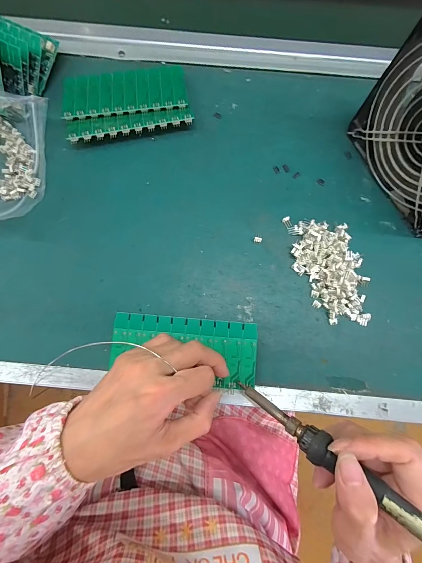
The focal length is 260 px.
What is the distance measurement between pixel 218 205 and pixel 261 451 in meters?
0.34

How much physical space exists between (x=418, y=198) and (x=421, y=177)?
20 mm

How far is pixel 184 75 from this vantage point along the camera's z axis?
11.96 inches

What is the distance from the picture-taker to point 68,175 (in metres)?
0.28

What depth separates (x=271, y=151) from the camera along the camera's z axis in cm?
29.6

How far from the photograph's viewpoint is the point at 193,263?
27.2 centimetres

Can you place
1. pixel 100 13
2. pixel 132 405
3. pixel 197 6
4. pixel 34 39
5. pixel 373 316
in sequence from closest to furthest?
pixel 132 405 → pixel 373 316 → pixel 34 39 → pixel 100 13 → pixel 197 6

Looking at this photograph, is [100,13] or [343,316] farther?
[100,13]

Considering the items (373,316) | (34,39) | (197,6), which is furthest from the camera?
(197,6)

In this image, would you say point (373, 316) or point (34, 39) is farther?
point (34, 39)

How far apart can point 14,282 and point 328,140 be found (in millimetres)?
380

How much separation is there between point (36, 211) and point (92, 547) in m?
0.32

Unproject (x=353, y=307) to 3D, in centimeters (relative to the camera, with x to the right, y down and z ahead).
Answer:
(14.4, 2.6, 25.9)

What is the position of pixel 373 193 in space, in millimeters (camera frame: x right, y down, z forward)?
(183, -99, 289)

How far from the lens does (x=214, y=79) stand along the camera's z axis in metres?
0.31

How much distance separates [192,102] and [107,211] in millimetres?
164

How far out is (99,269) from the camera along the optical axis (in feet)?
0.89

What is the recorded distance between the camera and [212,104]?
1.005 ft

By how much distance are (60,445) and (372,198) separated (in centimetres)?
36.5

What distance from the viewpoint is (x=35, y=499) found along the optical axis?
0.16 m

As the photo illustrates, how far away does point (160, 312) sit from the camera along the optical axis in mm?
263

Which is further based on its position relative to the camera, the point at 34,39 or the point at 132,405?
the point at 34,39

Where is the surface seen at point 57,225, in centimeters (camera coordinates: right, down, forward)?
(-16.6, -6.1, 27.8)
